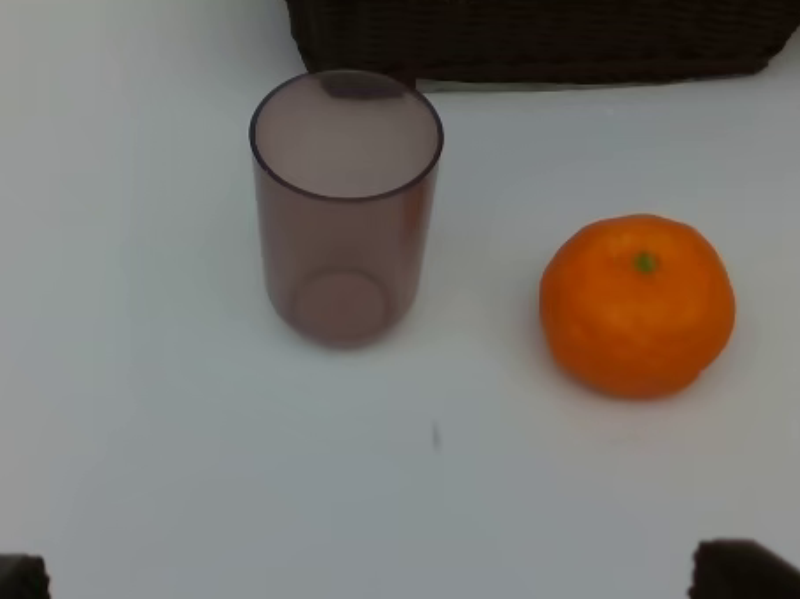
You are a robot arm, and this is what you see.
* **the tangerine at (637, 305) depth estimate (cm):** 40
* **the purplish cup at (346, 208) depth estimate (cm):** 37
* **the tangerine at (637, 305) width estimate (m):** 0.07
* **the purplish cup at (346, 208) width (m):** 0.06
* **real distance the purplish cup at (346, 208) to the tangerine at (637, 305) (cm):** 12
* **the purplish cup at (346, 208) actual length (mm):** 109
